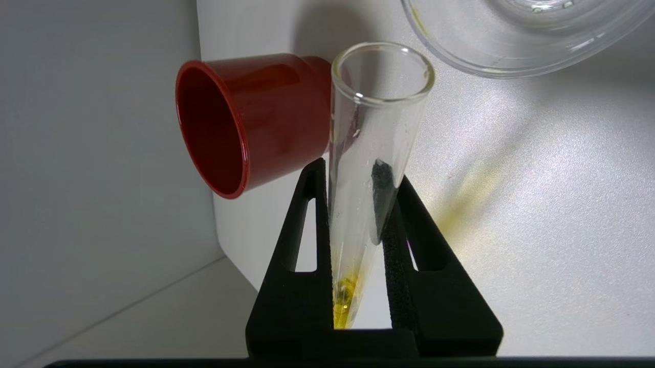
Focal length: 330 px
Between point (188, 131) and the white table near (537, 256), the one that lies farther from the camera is point (188, 131).
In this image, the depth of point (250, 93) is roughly 6.8 in.
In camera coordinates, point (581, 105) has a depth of 5.3 in.
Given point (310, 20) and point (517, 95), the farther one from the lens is point (310, 20).
